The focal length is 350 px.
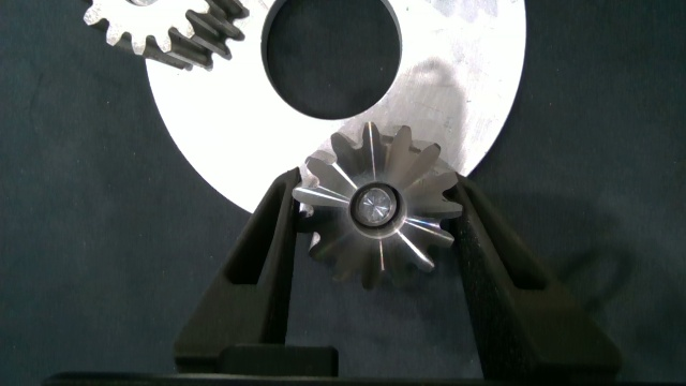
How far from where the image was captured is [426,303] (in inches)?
5.91

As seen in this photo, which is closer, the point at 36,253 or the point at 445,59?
the point at 445,59

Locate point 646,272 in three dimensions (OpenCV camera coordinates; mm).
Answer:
(128, 34, 146)

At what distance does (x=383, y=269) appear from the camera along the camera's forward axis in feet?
0.331

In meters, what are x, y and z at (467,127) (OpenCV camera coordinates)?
(0.047, -0.025, 0.130)

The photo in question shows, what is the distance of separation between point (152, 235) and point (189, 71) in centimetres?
7.0

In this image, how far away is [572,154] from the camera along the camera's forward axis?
0.138m

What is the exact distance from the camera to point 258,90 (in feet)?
0.433

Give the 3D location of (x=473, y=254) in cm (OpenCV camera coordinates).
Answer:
(3.6, 1.7, 9.5)

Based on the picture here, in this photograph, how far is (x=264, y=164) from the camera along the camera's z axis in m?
0.136

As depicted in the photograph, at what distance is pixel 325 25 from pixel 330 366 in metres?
0.120

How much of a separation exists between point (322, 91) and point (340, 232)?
0.062 m

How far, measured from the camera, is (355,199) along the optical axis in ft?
0.334

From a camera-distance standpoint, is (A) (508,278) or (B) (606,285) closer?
(A) (508,278)

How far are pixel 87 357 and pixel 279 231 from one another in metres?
0.136

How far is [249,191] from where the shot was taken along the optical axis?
0.137m

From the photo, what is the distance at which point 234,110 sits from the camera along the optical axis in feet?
0.437

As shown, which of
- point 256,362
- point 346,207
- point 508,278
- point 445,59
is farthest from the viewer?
point 445,59

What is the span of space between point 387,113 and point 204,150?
72 millimetres

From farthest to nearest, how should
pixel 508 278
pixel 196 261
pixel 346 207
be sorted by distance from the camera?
pixel 196 261
pixel 346 207
pixel 508 278

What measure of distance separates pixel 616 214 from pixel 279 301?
143mm

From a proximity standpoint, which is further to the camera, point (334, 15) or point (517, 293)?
point (334, 15)

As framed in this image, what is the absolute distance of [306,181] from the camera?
109mm
